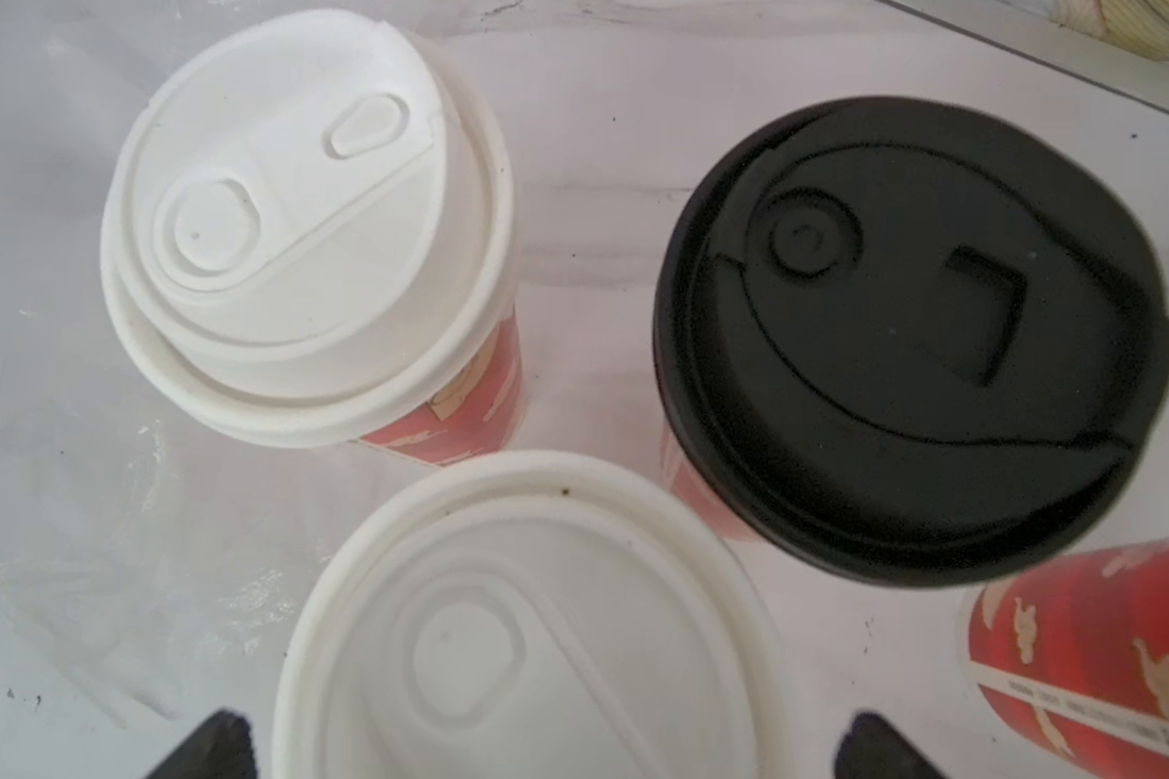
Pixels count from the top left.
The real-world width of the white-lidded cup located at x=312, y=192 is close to 0.08 meters.
